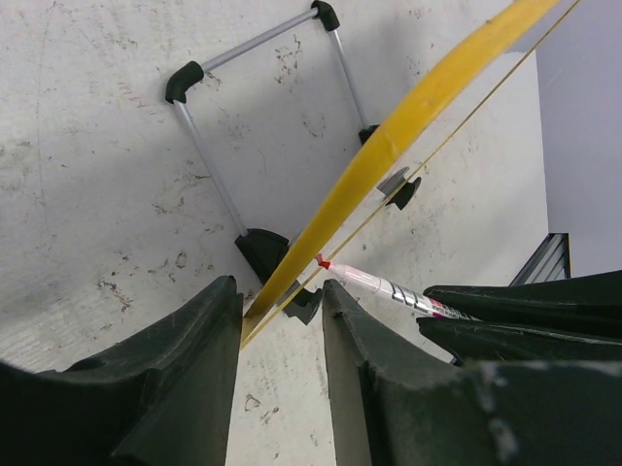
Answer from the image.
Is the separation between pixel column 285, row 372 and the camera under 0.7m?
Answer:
yes
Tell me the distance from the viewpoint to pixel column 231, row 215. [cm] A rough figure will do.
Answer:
Around 26cm.
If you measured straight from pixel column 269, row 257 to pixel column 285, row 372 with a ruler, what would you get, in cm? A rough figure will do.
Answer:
9cm or so.
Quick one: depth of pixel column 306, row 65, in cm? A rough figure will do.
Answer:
It's 30cm away.
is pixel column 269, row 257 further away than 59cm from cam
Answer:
no
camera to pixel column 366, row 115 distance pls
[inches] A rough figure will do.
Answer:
The depth is 14in.
